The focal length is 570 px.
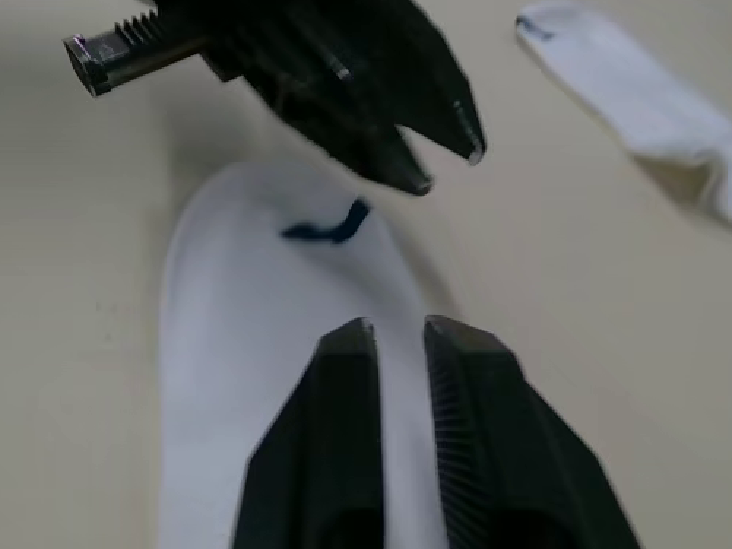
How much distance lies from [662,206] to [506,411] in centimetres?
21.4

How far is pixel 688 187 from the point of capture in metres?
0.26

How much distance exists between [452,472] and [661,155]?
0.26 meters

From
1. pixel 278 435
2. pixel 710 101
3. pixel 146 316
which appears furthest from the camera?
pixel 710 101

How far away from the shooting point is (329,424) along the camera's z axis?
0.07m

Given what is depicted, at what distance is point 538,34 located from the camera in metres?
0.36

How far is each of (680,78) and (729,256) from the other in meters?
0.17

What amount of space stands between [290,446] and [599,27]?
0.40 meters

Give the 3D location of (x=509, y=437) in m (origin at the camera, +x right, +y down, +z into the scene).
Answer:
(0.016, 0.019, 0.066)

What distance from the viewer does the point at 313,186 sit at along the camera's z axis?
0.21m

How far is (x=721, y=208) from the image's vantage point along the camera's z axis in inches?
10.00

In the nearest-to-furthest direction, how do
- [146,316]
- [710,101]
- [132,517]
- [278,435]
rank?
[278,435] → [132,517] → [146,316] → [710,101]

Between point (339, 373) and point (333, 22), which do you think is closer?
point (339, 373)

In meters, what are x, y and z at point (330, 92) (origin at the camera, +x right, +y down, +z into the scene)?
(-0.008, -0.042, 0.133)

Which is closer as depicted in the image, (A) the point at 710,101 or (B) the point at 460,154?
(B) the point at 460,154

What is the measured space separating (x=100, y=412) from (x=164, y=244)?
6.1cm

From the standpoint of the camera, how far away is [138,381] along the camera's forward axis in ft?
0.48

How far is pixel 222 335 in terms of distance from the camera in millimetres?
157

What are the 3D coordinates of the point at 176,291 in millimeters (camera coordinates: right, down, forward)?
(-56, 5, 168)

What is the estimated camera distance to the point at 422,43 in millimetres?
132

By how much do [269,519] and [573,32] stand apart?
0.39m

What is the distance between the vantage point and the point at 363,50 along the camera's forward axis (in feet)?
0.45

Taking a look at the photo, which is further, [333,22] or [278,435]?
[333,22]
